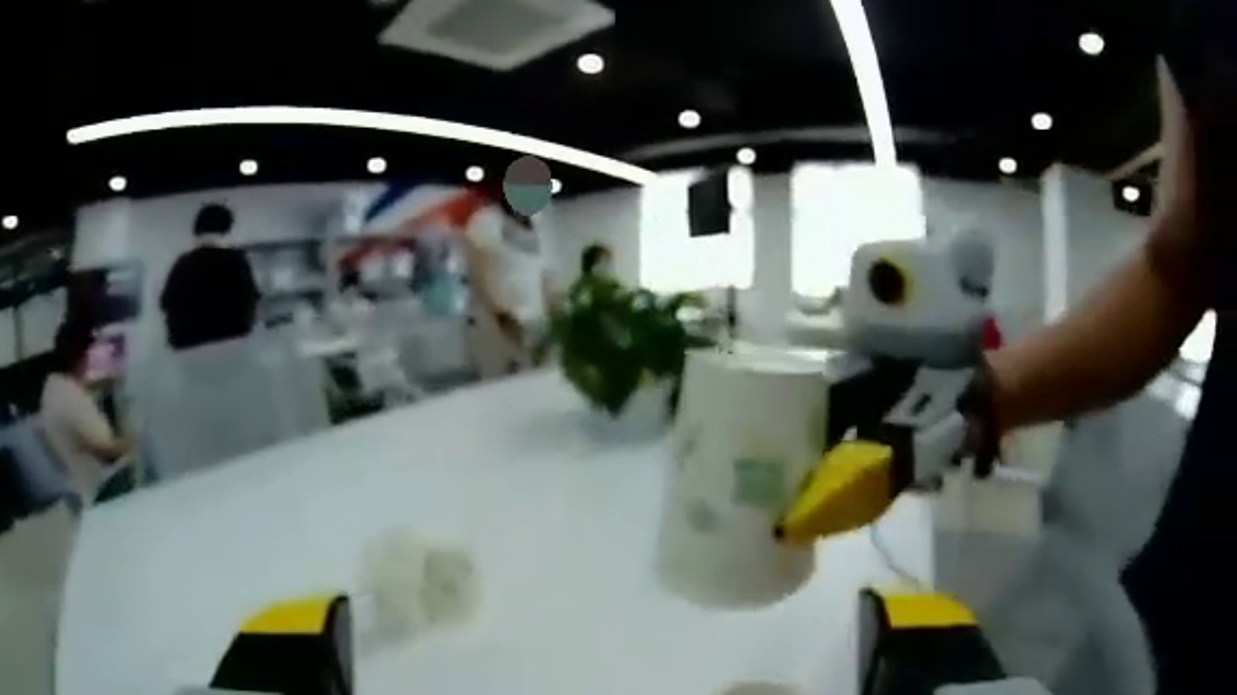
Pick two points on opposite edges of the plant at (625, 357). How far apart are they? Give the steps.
Actual size ~ 25.0 cm
Endpoints: (613, 415), (639, 290)
Size in the image = sqrt((639 - 613)**2 + (415 - 290)**2) = 128 px
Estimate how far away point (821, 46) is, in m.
2.34
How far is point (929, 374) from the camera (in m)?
0.18
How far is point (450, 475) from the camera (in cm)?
74.5
